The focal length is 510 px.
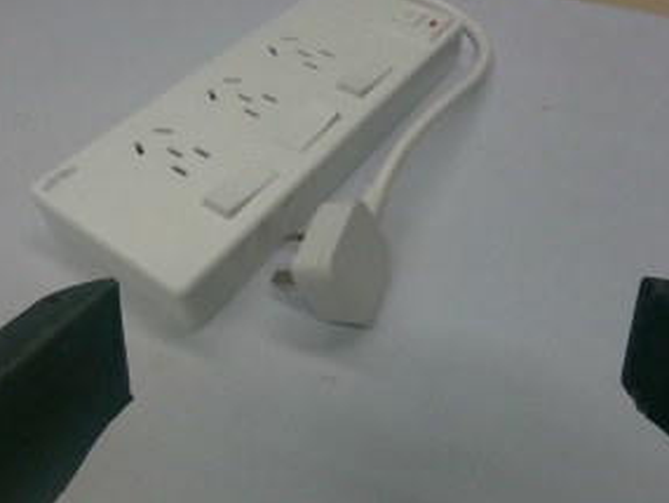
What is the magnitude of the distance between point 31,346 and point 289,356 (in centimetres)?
12.1

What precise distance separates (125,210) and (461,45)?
21.6 cm

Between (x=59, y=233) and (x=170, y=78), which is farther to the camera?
(x=170, y=78)

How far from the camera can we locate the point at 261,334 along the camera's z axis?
7.34 inches

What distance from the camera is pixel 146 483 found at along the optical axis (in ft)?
0.51

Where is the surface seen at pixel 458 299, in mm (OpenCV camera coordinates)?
(48, 19, 197)

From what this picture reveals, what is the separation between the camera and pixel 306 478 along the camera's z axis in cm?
15.6

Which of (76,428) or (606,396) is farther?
(606,396)

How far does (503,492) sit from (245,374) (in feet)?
0.30

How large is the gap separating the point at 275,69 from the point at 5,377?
0.695ft

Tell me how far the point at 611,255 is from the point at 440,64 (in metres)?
0.13

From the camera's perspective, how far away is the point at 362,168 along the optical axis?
0.785 feet

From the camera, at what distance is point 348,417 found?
0.17 m

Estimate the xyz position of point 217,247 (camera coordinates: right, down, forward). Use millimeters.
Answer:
(-42, -1, 180)

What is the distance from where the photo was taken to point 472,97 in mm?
273

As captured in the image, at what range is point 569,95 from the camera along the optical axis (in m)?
0.28

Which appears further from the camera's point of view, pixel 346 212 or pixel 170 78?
pixel 170 78

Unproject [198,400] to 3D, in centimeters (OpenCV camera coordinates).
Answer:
(-4.6, 5.1, 17.1)

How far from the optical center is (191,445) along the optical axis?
0.531 ft

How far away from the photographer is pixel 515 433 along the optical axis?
166mm

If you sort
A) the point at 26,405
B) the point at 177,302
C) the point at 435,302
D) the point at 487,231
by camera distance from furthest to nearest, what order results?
the point at 487,231 → the point at 435,302 → the point at 177,302 → the point at 26,405

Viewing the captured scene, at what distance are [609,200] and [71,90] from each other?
277 millimetres

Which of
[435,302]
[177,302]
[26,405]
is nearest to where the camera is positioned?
[26,405]
